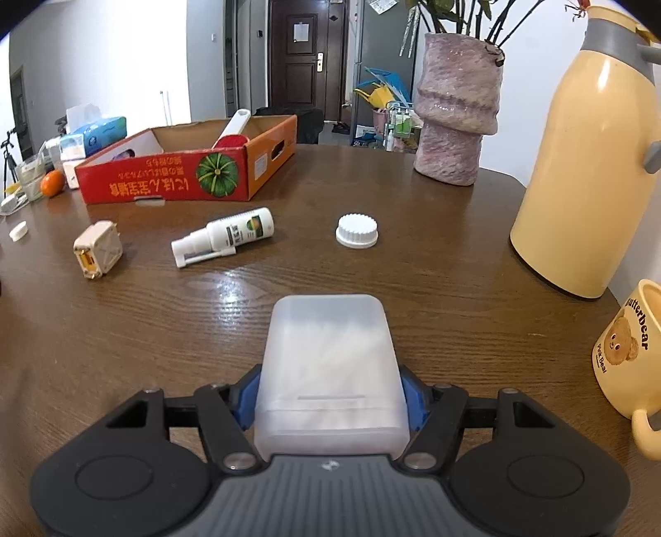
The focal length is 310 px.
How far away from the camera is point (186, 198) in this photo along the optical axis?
1.170ft

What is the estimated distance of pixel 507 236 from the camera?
32.7cm

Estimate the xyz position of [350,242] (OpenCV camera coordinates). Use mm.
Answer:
(18, -52, 284)

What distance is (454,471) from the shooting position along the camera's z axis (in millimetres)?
51

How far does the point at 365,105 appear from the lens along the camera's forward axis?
2.460 meters

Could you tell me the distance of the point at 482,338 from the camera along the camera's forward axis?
0.686 ft

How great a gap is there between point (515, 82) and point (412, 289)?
2.690 feet

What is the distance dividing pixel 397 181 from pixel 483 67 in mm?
223

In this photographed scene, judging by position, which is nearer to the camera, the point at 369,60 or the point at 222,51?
the point at 369,60

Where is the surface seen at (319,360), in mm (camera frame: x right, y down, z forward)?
(-5, 24, 118)

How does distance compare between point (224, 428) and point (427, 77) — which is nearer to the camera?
point (224, 428)

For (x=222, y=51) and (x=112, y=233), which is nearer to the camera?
(x=112, y=233)

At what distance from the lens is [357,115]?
2619 mm

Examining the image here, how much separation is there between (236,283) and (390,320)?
0.412 feet

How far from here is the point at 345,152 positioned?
0.517 metres

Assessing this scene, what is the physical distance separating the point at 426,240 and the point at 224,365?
0.228m

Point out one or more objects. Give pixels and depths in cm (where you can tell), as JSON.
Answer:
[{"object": "stone vase", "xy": [455, 108], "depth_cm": 34.4}, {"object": "yellow thermos", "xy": [587, 165]}, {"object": "translucent white plastic case", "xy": [331, 359], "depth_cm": 11.9}, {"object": "bear mug", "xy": [632, 351]}]

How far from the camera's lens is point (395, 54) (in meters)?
2.112
